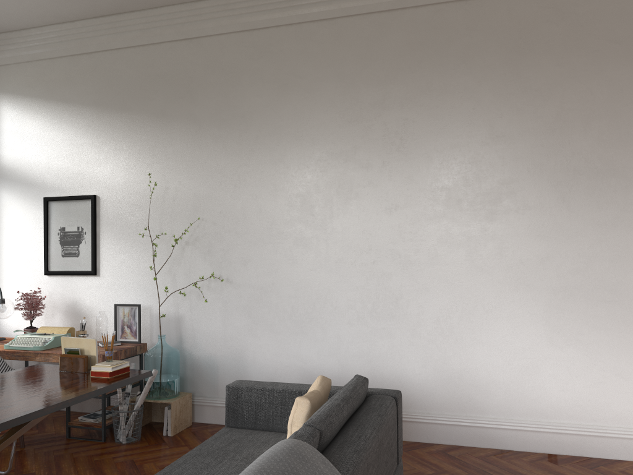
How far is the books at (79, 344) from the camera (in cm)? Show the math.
Endpoints: (61, 351), (97, 351)
True size ≈ 26.2 cm
Size in pixels = 97 - 61 = 36 px
Focal length ≈ 550 px
Distance = focal length · true size / size in pixels = 550 · 26.2 / 36 = 400.3 cm
